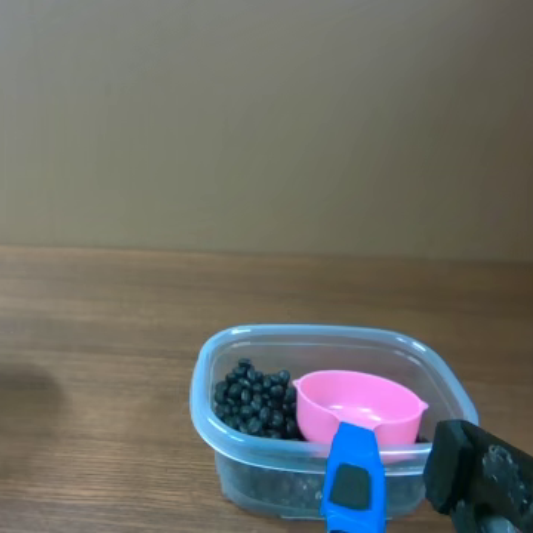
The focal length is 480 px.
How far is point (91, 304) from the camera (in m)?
0.51
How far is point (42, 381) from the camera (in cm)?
39.4
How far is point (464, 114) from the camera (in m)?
0.56
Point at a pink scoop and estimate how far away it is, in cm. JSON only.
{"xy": [357, 399], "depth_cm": 32.0}
